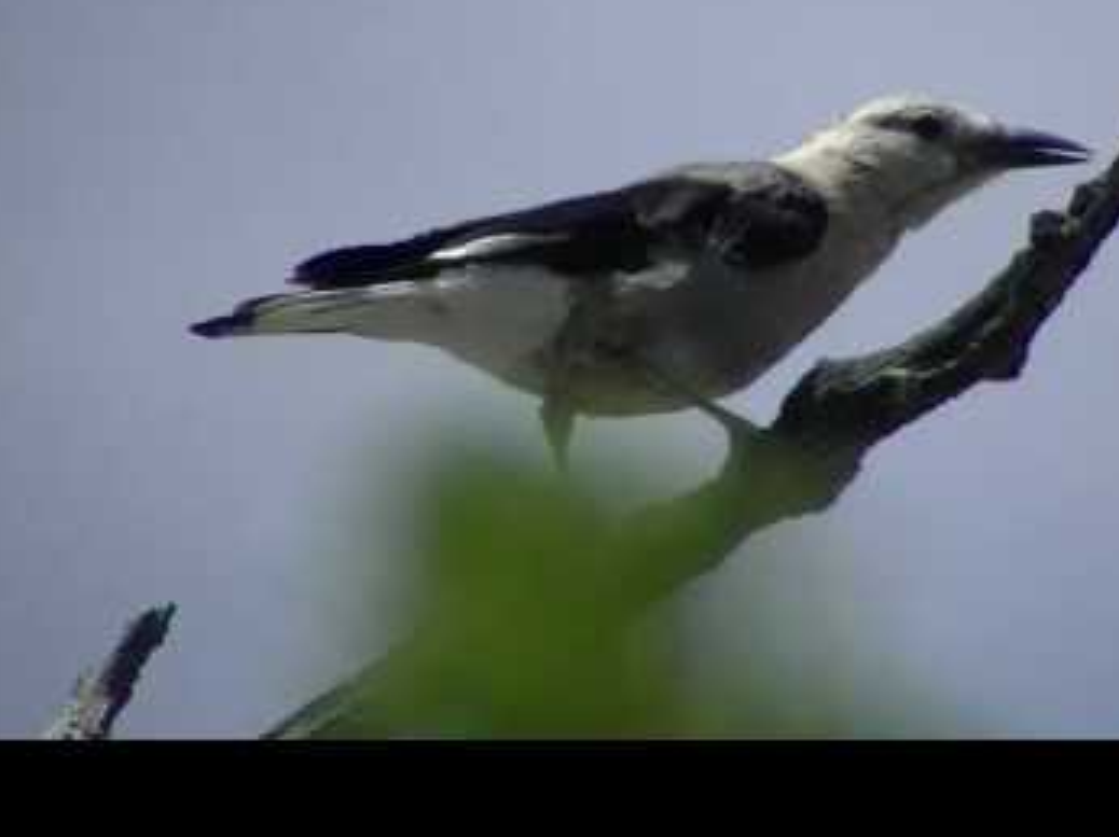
> Looking at this photo, what's the depth of the black and white bird near 658,263?
94.4 centimetres.
> how far the black and white bird near 658,263 from point 570,609
45.5 centimetres.
> From where this photo was taken, how far away is point 570,609?
49.4 centimetres.
> Between point 693,702 and point 894,153, which is nearer the lens?
Point 693,702.
> How far is it from point 894,153 over to point 693,702?
55.0 centimetres.
> What's the camera depth reading for point 457,593?
49.4 centimetres.
